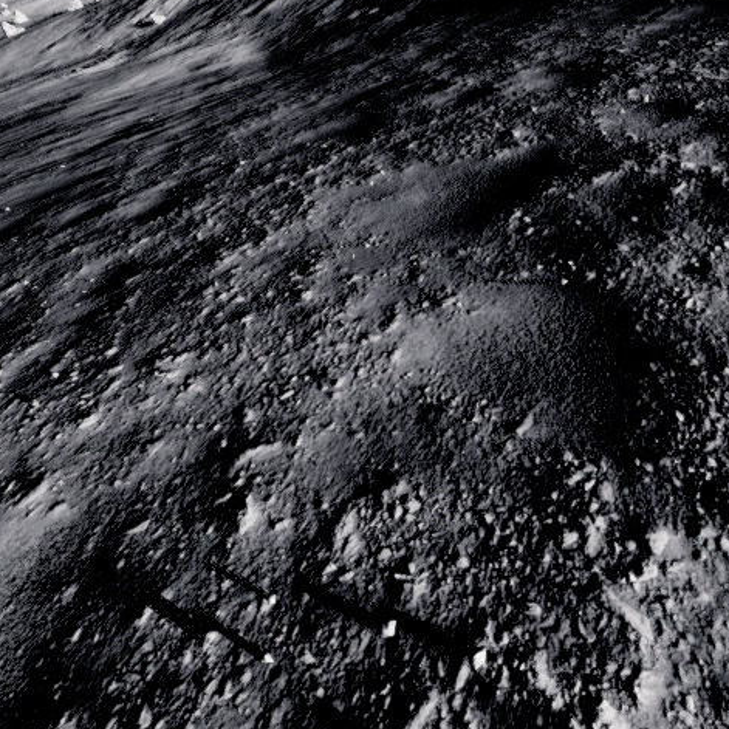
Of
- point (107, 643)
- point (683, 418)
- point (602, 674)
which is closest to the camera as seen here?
point (602, 674)

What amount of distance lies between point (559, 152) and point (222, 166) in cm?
346

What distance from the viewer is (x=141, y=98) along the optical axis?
41.8 ft

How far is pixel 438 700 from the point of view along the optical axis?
4.03 feet

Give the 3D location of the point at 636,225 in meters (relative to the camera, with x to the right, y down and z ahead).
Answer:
(1.36, -0.71, 2.53)

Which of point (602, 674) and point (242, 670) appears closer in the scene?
point (602, 674)

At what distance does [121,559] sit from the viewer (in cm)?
166

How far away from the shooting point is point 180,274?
3.20 metres

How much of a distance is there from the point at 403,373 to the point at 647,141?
2.51 meters

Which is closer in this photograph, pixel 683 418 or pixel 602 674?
pixel 602 674

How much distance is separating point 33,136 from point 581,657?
14.0 m

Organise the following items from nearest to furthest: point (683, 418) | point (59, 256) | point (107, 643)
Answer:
1. point (107, 643)
2. point (683, 418)
3. point (59, 256)

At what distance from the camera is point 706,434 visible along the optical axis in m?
1.60

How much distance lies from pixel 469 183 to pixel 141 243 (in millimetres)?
2549

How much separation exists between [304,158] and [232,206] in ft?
3.56

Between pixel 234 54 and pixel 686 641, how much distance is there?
1922 cm

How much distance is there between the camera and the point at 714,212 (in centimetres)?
247

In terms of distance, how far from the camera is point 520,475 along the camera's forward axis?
162 centimetres

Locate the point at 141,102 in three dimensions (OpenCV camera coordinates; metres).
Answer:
(-5.84, -6.86, 12.06)

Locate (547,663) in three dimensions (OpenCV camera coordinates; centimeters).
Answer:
(42, 69, 125)

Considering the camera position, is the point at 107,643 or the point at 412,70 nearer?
the point at 107,643

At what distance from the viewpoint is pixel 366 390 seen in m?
2.03

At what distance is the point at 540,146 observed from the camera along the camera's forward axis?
3540 millimetres
